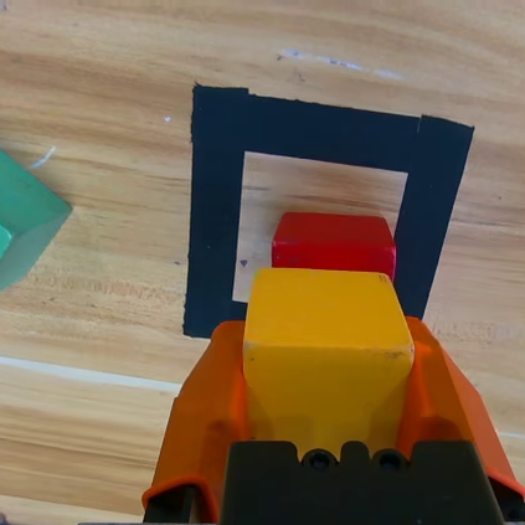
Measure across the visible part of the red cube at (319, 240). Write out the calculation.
True span ≈ 3.9 cm
Edge pixels: (274, 235), (395, 250)
Apparent span = √((395 − 274)² + (250 − 235)²) = 122 px
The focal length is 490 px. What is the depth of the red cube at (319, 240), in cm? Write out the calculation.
Depth = focal length × true span ÷ apparent span = 490 × 3.9 ÷ 122 = 15.7 cm
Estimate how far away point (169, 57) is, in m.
0.172
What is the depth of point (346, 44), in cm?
16.7
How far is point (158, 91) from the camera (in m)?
0.177
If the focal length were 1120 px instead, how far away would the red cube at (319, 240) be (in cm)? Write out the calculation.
Depth = focal length × true span ÷ apparent span = 1120 × 3.9 ÷ 122 = 35.8 cm
